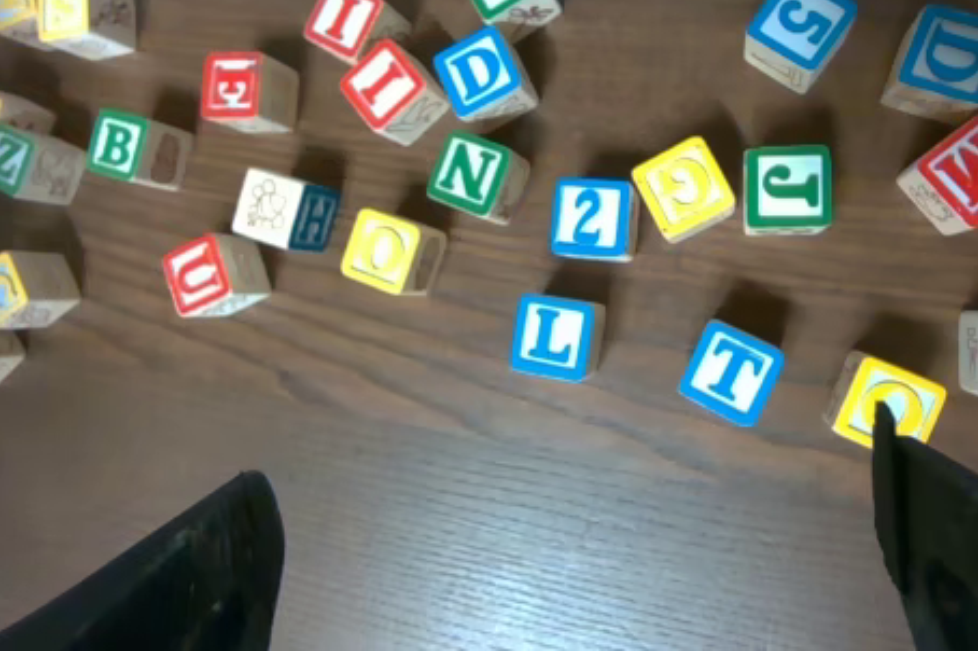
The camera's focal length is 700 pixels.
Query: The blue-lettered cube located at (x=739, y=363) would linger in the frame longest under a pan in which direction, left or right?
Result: Right
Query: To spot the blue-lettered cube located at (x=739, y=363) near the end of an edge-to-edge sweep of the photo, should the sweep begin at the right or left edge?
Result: Left
